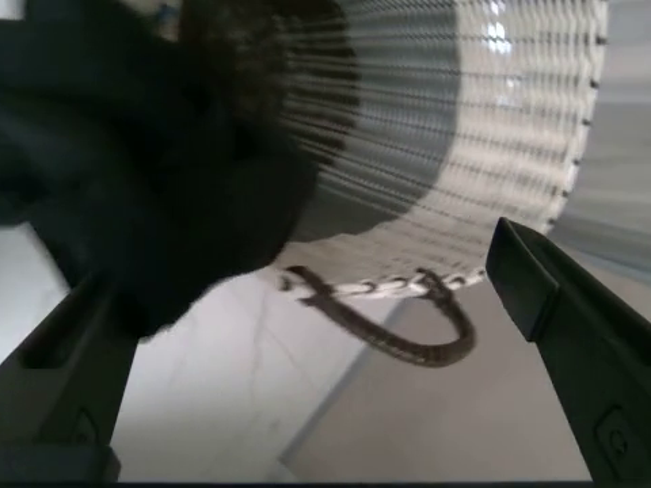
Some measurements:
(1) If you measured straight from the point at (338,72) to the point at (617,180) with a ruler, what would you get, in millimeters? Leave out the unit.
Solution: 896
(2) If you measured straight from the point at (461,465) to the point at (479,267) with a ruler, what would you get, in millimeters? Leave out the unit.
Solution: 612
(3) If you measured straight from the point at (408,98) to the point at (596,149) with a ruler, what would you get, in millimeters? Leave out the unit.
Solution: 784
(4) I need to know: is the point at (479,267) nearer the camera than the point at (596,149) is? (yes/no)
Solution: Yes
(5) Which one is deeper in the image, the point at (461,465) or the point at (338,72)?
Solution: point at (461,465)
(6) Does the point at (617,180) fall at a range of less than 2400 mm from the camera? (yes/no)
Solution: Yes
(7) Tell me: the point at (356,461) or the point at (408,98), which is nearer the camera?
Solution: point at (408,98)
